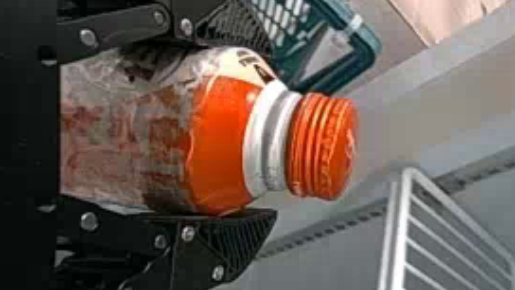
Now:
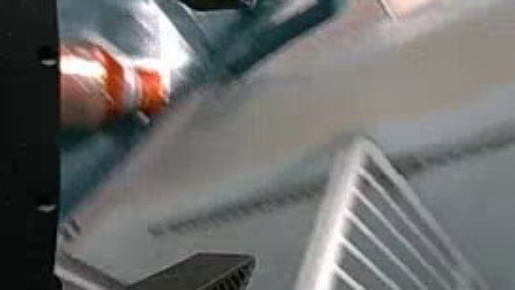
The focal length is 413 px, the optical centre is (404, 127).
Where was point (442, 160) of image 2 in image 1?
[482, 175]
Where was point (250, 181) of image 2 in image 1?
[309, 213]
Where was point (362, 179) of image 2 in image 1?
[412, 203]
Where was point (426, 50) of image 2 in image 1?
[456, 84]
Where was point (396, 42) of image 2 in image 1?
[428, 80]
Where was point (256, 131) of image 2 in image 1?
hidden
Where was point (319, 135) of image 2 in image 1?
[367, 168]
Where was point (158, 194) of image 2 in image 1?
hidden
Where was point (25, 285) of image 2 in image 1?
on the gripper
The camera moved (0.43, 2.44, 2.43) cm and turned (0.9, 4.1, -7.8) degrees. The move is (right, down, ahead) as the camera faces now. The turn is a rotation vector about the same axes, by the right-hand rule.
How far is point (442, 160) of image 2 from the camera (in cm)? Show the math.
Same point in image 1: (482, 175)
Lens distortion: small
Corrected for the turn = (482, 175) rotated by (-0.9, -4.1, 7.8) degrees = (444, 189)
Disparity in y = 189 − 160 = 29 px
Pixels from centre = 189 − 127 = 62 px
Depth = (focal length × move down − pixels from centre × move ahead) ÷ disparity = (413 × 2.44 − 62 × 2.43) ÷ 29 = (1007.72 − 150.66) ÷ 29 = 857.06 ÷ 29 = 29.6 cm
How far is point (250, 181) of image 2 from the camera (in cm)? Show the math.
Same point in image 1: (309, 213)
Lens distortion: small
Corrected for the turn = (309, 213) rotated by (-0.9, -4.1, 7.8) degrees = (265, 206)
Disparity in y = 206 − 181 = 25 px
Pixels from centre = 206 − 127 = 79 px
Depth = (focal length × move down − pixels from centre × move ahead) ÷ disparity = (413 × 2.44 − 79 × 2.43) ÷ 25 = (1007.72 − 191.97) ÷ 25 = 815.75 ÷ 25 = 32.6 cm
